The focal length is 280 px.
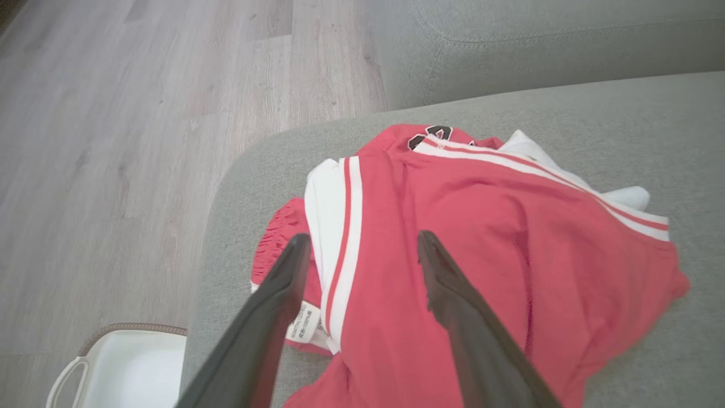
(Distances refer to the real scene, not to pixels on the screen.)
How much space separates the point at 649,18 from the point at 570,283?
1.450ft

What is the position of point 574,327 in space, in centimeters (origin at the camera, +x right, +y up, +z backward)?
(8.9, -4.7, -11.4)

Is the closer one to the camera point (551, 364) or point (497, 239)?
point (551, 364)

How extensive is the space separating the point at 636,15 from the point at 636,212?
359mm

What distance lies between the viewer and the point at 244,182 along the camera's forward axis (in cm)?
27.3

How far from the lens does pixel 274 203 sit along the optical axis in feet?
0.811

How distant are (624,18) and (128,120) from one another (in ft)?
3.870

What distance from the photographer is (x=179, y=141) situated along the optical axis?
776mm

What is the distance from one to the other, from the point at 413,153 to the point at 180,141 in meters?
0.830

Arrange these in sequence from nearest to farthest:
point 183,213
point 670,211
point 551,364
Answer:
point 551,364 → point 670,211 → point 183,213

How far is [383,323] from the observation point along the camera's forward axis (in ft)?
0.468

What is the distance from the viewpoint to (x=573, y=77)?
1.180 ft

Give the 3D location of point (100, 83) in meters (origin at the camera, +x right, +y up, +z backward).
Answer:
(-0.930, 0.474, -0.932)

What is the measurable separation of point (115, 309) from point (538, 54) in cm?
93.3

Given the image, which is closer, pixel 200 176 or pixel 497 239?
pixel 497 239

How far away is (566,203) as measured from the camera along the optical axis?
0.135m

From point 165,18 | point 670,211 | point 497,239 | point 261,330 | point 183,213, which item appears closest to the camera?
point 261,330

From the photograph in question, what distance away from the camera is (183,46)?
3.114ft

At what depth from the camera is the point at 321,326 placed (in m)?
0.167

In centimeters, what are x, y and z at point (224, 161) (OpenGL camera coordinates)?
(-36.7, 14.6, -73.0)

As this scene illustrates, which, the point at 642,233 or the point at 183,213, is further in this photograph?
the point at 183,213

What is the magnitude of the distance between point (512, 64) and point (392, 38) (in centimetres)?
19.6

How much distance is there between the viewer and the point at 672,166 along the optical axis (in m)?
0.198
